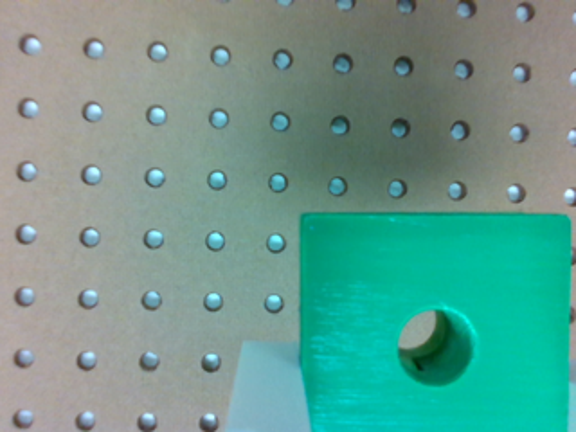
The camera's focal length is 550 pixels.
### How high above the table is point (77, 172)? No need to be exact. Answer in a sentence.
Relative to the table, the height of point (77, 172) is 0 cm.

